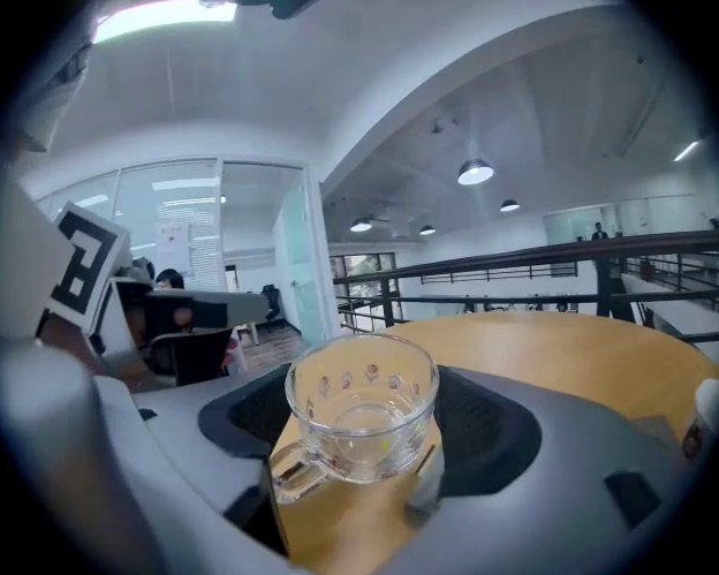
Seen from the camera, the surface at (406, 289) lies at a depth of 7.36 meters.
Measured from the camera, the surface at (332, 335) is 1.82 meters away.
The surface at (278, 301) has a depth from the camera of 4.13 meters.
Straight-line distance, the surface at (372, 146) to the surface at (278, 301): 3.91 meters.
